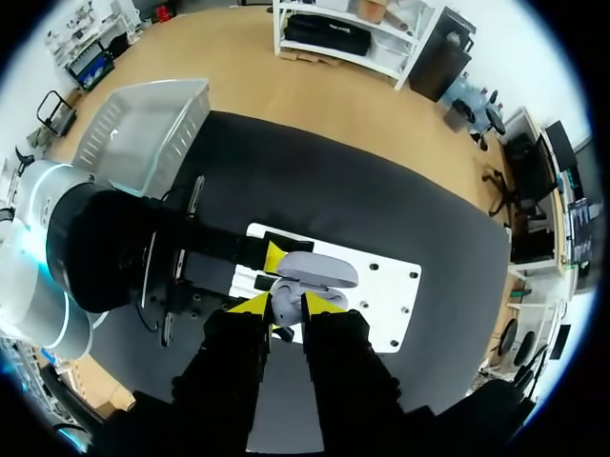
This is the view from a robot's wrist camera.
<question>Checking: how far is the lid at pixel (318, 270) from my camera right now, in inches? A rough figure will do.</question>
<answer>4</answer>
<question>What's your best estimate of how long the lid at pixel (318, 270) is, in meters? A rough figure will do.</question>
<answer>0.05</answer>
